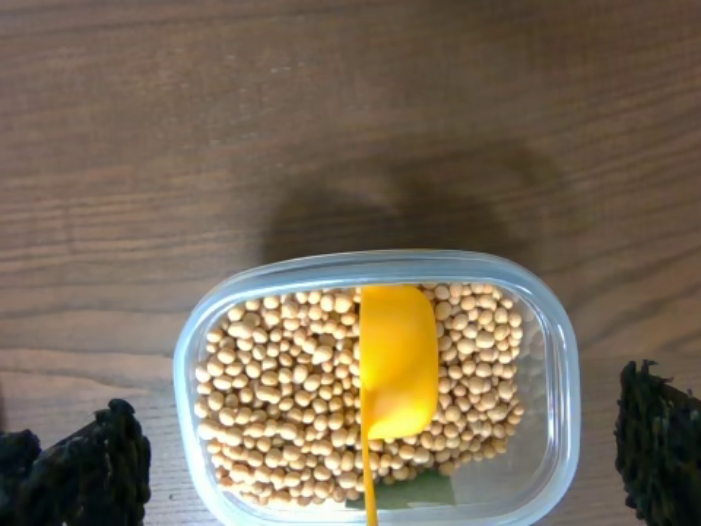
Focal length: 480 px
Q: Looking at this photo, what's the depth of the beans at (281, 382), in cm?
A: 20.1 cm
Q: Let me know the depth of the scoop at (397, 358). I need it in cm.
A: 19.5 cm
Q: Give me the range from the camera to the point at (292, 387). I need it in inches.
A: 8.0 in
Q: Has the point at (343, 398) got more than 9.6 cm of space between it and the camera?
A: yes
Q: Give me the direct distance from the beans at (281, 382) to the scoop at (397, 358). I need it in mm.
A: 50 mm
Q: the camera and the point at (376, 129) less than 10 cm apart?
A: no
